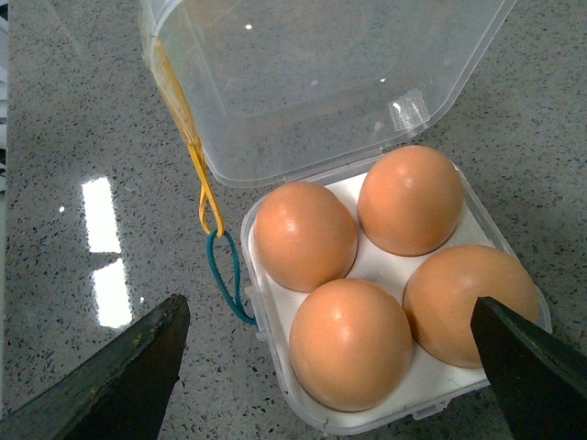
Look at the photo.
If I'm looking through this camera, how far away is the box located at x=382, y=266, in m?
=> 0.148
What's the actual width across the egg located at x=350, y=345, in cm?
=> 4.2
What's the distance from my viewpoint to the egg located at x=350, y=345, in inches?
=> 4.4
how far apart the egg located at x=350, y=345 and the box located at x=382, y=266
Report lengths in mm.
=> 45
